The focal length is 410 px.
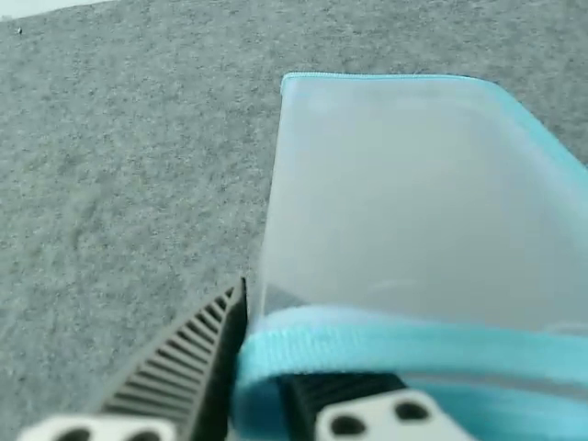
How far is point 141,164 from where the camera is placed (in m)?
0.274

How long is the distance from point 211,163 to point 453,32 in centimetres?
19.6

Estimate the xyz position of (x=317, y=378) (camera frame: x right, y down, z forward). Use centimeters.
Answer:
(0.5, 3.0, 8.0)

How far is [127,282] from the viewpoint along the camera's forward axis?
8.91 inches

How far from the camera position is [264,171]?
25.5 centimetres

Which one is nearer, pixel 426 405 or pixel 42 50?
pixel 426 405

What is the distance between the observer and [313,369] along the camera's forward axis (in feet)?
0.261

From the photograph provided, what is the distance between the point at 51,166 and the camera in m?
0.286

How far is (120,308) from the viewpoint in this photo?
0.218 metres

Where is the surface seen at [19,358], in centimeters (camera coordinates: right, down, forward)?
(-14.0, 7.0, 21.2)

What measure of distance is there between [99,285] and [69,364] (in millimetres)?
42

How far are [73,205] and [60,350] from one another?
9.4 cm

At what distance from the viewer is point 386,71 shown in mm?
286

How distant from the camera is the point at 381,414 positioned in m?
0.066

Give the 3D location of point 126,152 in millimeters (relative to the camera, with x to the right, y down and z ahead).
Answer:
(-113, -47, 282)

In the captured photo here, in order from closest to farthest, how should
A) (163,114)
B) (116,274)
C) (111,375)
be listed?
(111,375) → (116,274) → (163,114)

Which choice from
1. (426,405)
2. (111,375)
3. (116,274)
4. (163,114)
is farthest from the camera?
(163,114)

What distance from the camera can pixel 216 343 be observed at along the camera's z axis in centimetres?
9.0

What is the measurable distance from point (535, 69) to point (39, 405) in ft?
1.114

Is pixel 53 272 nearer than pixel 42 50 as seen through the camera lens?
Yes

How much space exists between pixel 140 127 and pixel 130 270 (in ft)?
0.377

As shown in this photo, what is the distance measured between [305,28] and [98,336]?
26.3cm

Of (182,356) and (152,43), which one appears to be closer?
(182,356)
